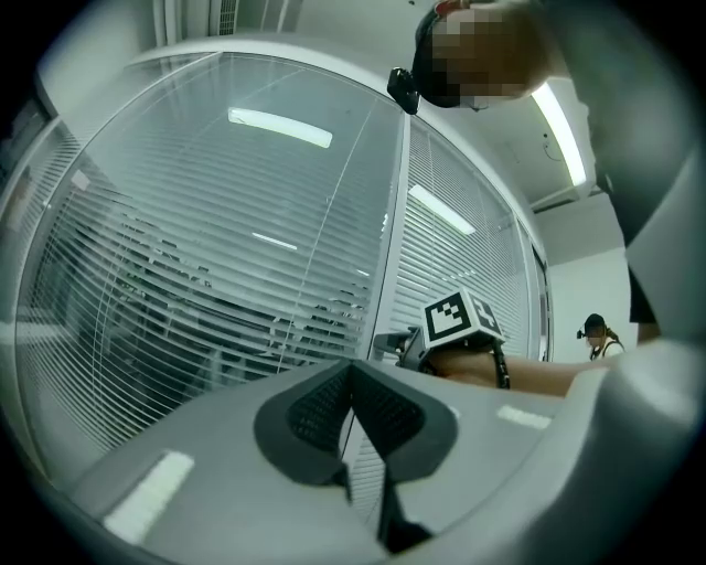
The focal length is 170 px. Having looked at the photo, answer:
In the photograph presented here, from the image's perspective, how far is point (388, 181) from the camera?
47.2 centimetres

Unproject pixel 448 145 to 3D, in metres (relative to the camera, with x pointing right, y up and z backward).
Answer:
(0.574, 0.824, -0.760)

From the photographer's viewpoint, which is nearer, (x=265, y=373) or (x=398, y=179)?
(x=265, y=373)

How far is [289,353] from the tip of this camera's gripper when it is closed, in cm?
22.4

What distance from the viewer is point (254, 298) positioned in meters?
0.275

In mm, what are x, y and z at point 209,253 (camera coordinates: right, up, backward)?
(-272, 52, -253)

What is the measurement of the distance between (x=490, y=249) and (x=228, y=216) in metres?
0.959

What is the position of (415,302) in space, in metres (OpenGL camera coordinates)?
(0.158, -0.057, -0.411)

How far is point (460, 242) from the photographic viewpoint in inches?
21.61

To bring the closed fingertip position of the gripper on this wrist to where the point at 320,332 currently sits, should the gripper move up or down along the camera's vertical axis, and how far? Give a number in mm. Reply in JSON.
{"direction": "down", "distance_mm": 46}

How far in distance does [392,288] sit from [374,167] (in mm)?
393

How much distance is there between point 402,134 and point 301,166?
0.556 m

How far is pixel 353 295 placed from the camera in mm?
350

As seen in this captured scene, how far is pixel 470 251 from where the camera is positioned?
1.853 ft

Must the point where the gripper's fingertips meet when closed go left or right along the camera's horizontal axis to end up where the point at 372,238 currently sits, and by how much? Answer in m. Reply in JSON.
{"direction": "right", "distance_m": 0.038}

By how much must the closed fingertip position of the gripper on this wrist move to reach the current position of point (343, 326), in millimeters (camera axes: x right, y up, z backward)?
(-28, -38, -218)

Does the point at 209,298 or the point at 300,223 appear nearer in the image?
the point at 209,298

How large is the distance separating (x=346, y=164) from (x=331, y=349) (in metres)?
0.484

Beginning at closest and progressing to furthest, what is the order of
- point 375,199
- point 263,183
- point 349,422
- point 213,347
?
point 213,347 < point 349,422 < point 263,183 < point 375,199

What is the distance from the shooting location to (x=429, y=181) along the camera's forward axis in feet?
1.870

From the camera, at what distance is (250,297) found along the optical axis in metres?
0.273

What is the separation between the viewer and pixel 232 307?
10.08 inches

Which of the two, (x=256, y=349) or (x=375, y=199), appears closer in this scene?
(x=256, y=349)

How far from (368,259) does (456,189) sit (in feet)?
2.086

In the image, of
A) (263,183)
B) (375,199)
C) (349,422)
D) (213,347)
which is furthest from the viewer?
(375,199)

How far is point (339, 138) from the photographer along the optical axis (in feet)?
1.448

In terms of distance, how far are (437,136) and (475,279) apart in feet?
2.875
